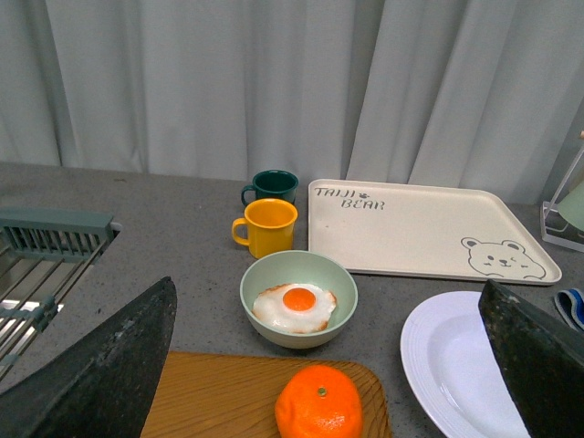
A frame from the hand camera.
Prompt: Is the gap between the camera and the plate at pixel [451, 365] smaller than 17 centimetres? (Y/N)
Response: N

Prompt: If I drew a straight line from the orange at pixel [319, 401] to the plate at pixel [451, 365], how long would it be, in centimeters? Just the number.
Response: 18.8

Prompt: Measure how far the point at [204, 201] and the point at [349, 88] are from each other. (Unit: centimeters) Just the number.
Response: 33.4

